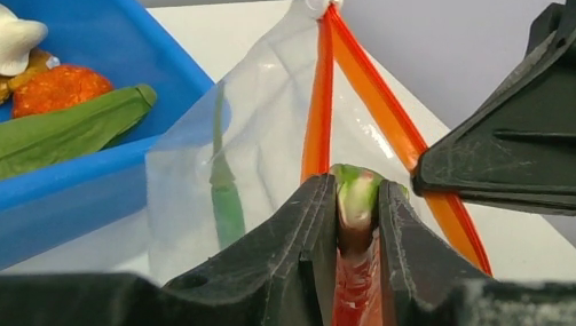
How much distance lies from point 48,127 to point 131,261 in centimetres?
12.4

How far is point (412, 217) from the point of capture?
10.4 cm

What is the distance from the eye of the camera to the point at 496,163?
178 millimetres

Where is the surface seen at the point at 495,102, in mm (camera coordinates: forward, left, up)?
(182, -81, 23)

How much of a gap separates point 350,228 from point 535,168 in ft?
0.312

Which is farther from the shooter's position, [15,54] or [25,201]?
[15,54]

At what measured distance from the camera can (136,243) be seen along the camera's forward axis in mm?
450

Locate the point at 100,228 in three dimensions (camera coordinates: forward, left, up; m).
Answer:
(0.447, 0.152, -0.053)

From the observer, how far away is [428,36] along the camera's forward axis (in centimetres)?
79.1

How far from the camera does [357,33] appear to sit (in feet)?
2.929

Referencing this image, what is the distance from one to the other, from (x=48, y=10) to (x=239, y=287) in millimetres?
536

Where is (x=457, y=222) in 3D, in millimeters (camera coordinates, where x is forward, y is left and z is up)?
(185, -65, -23)

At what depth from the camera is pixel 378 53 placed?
870mm

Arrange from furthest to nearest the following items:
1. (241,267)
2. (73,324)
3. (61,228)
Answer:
(61,228) > (241,267) > (73,324)

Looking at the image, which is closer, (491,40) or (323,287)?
(323,287)

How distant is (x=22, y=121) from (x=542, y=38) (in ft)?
1.160

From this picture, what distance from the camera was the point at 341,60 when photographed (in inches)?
7.49

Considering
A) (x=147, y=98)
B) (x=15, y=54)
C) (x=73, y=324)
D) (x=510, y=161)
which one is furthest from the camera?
(x=15, y=54)

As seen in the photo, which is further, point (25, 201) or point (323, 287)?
point (25, 201)

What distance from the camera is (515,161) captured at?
0.583 feet

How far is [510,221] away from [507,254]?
66 mm

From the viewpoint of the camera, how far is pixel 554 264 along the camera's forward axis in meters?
0.641

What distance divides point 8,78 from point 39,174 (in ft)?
0.717
